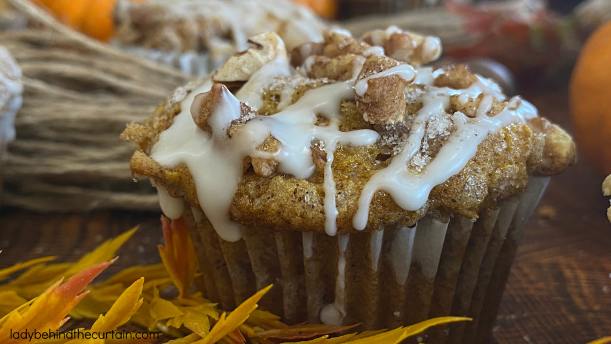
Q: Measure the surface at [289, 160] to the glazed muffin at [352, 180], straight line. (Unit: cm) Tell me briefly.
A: ~1.0 cm
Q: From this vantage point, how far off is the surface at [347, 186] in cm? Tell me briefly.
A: 11.1 cm.
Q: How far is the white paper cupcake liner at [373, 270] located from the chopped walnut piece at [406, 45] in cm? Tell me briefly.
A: Close to 4.2 cm.
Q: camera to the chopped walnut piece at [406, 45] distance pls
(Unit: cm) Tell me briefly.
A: 13.0 cm or so.
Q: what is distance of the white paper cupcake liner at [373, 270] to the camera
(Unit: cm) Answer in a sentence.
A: That's 12.0 cm.
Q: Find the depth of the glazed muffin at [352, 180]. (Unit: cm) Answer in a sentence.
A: Its depth is about 11.2 cm.
